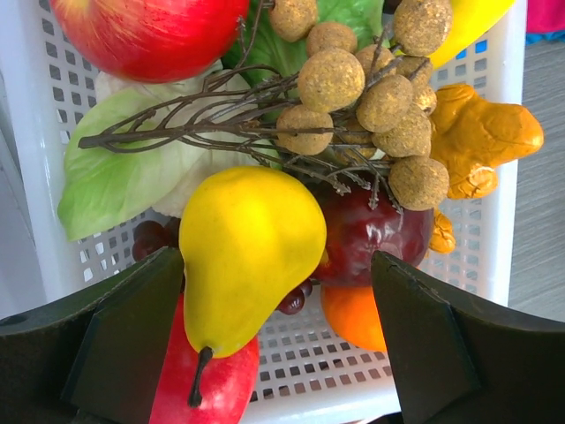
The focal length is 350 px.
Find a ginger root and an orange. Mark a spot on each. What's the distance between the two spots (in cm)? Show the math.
Ginger root: at (481, 137), depth: about 18.9 cm
Orange: at (357, 318), depth: about 23.2 cm
Gap in the image plane: about 12.7 cm
Depth gap = 23.2 - 18.9 = 4.3 cm
Straight-line distance = sqrt(gap in the image plane^2 + depth gap^2) = sqrt(12.7^2 + 4.3^2) = 13.4 cm
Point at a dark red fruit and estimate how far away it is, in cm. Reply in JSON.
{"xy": [371, 234], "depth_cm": 17.8}
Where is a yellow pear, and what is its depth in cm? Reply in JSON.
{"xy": [252, 247], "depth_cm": 13.8}
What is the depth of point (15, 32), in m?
0.148
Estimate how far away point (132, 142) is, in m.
0.155
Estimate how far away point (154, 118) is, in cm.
15.8
